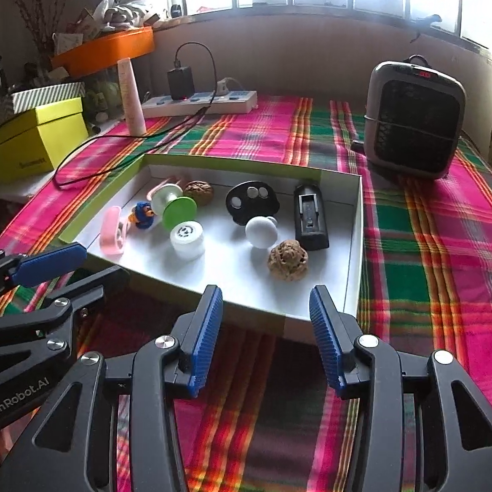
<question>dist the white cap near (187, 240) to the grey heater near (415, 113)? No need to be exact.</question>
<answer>10 inches</answer>
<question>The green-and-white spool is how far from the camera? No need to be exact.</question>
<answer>8 inches</answer>
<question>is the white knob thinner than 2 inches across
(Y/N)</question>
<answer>Y</answer>
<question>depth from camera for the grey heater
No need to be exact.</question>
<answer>9 inches</answer>
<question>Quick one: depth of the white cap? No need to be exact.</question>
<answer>8 inches</answer>
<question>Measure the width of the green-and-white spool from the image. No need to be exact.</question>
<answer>1 inch</answer>
